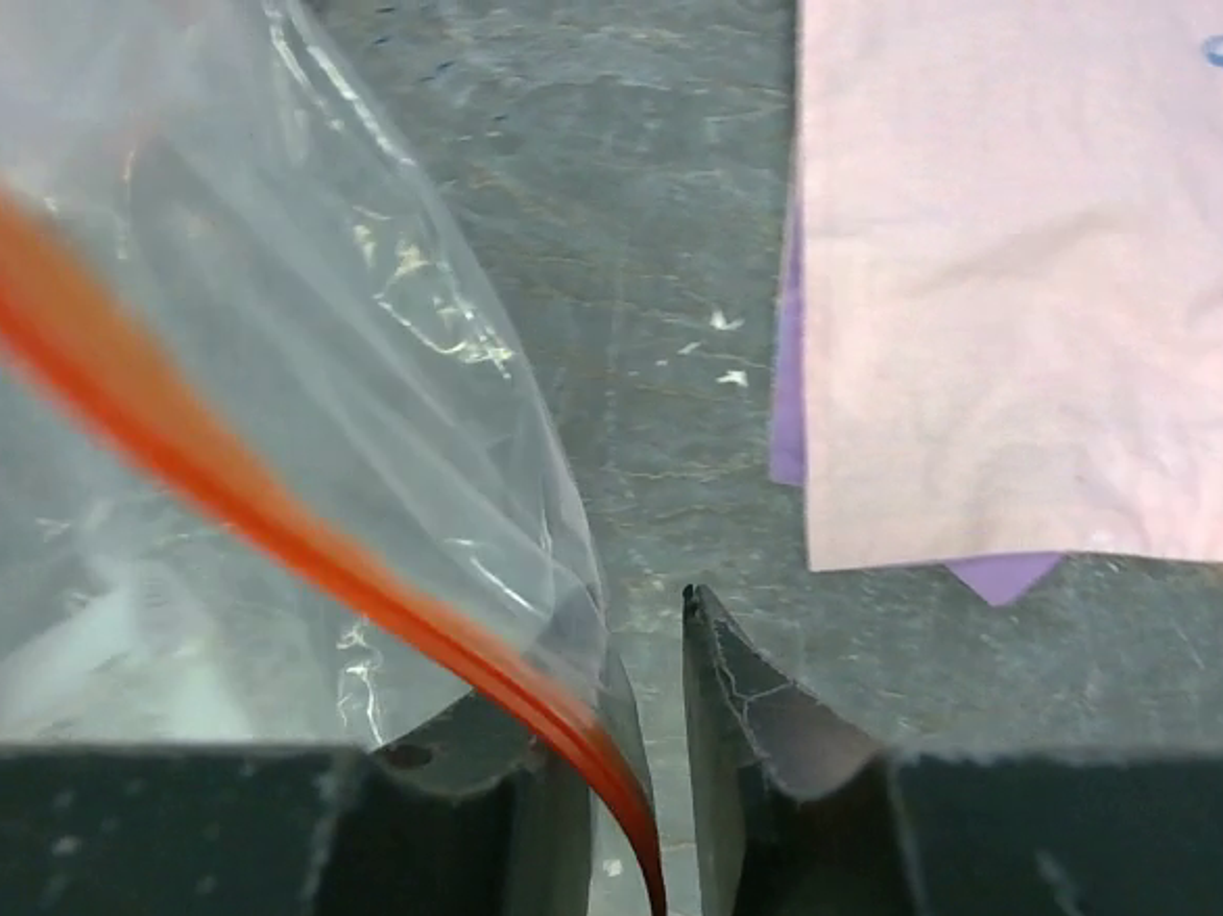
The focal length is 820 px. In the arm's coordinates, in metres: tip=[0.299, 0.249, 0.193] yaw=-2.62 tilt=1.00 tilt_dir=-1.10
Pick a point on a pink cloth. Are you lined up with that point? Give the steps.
Pink cloth: at (1029, 272)
Where the gripper would land, going straight down: (607, 592)
Offset right in the picture ≈ 0.176 m
Offset up in the picture ≈ 0.133 m
Picture right, in the arm's axes = (cos(yaw), sin(yaw)) = (cos(-2.62), sin(-2.62)) = (-0.867, -0.498)
Picture up, in the arm's axes = (-sin(yaw), cos(yaw)) = (0.498, -0.867)
Move = offset right × picture right + offset up × picture up = 0.176 × (-0.867, -0.498) + 0.133 × (0.498, -0.867) = (-0.086, -0.203) m
Target = tip + move = (0.299, 0.249) + (-0.086, -0.203) = (0.213, 0.046) m
Distance to move = √((-0.086)² + (-0.203)²) = 0.220 m
Lined up (within 0.02 m)? 0.220 ≥ 0.02, so no
